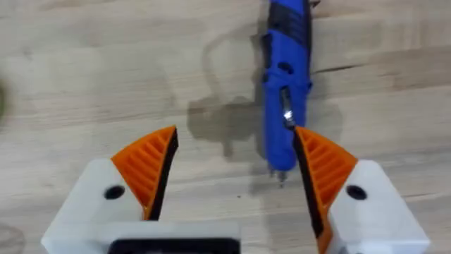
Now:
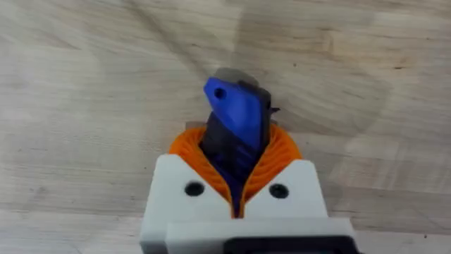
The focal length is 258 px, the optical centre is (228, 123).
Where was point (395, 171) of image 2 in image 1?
[411, 30]
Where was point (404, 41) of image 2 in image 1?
out of view
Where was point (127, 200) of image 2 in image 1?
[224, 95]
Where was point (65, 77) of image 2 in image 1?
[177, 12]
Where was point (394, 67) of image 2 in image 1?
out of view
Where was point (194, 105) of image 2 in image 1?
[258, 12]
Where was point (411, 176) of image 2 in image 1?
[425, 30]
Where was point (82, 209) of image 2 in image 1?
[194, 109]
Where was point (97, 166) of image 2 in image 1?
[202, 72]
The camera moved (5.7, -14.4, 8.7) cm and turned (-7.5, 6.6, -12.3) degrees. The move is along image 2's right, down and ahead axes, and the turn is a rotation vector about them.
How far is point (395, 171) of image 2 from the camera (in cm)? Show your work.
In image 1: (411, 30)
Lens distortion: small
Corrected for the turn = (411, 30) rotated by (7.5, -6.6, 12.3) degrees = (395, 37)
Disparity in y = 37 - 171 = -134 px
Pixels from centre = 37 - 123 = -86 px
Depth = (focal length * move down - pixels from centre * move ahead) / disparity = (258 * (-14.4) - (-86) * 8.7) / (-134) = (-3715.2 - (-748.2)) / (-134) = -2967 / (-134) = 22.1 cm
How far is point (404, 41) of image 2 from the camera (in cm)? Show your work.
In image 1: out of view, so can't triangulate
Depth ≈ 18.2 cm
